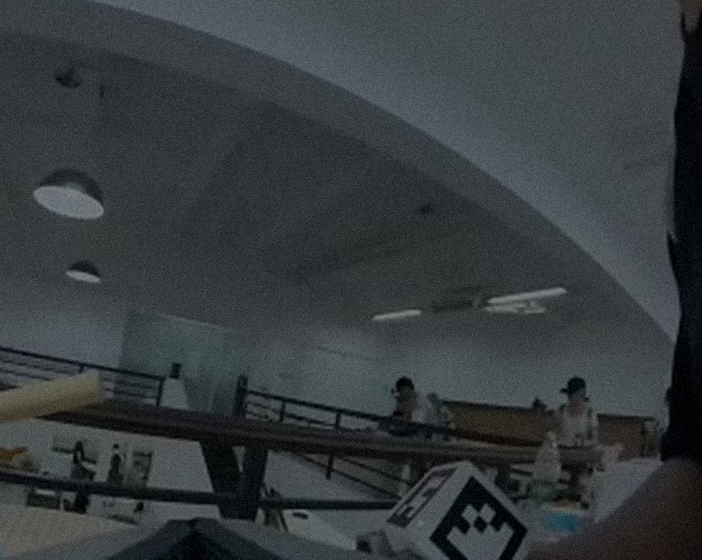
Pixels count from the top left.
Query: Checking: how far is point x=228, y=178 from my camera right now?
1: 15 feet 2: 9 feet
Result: 1
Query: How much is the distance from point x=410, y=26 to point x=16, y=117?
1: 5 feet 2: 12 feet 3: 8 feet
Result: 2
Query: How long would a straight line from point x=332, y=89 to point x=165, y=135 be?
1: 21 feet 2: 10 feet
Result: 2
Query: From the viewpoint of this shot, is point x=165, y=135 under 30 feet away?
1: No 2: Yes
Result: 2
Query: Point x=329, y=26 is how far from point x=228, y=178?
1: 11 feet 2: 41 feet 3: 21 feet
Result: 1
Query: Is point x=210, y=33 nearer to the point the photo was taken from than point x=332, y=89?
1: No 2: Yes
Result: 2
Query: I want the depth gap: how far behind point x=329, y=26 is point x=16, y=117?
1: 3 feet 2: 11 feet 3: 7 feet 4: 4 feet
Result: 4
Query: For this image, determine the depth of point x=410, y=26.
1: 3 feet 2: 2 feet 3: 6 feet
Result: 3
